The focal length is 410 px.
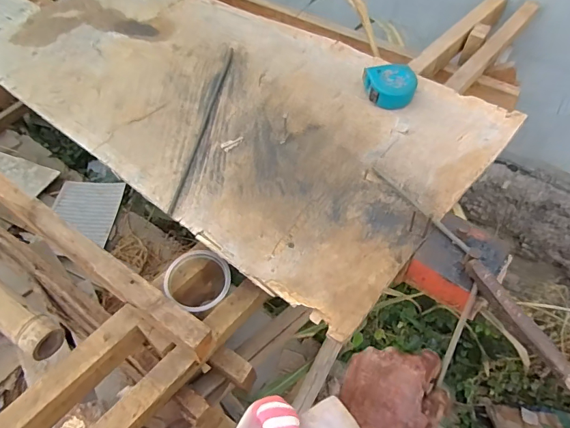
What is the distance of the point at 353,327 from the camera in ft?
1.622

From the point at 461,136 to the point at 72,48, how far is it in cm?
80.5

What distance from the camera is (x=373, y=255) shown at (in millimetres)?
555

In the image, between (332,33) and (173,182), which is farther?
(332,33)

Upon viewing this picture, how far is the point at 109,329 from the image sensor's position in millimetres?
550

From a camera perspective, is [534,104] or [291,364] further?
[291,364]

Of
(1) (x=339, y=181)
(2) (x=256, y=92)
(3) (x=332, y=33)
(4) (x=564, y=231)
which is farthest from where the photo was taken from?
(4) (x=564, y=231)

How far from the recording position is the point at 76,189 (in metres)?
1.991

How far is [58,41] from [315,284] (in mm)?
810

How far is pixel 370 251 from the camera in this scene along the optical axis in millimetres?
558

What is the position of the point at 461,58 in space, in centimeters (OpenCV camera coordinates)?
(43.0, -38.0, 106.6)

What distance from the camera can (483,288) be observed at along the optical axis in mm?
502

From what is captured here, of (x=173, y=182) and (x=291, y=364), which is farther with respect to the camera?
(x=291, y=364)

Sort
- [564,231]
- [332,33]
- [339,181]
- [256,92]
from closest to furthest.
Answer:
[339,181] → [256,92] → [332,33] → [564,231]

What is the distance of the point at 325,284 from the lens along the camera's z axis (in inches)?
20.77

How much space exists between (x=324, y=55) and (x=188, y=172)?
0.389 m

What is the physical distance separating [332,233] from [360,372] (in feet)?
0.686

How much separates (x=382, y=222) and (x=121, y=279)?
368 mm

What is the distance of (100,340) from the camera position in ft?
1.776

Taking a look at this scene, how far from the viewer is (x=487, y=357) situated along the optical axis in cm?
173.2

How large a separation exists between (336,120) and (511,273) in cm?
129.5

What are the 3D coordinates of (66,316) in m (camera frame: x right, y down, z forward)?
(-0.700, 0.329, 1.264)

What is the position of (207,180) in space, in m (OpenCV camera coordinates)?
(-0.122, -0.052, 0.639)
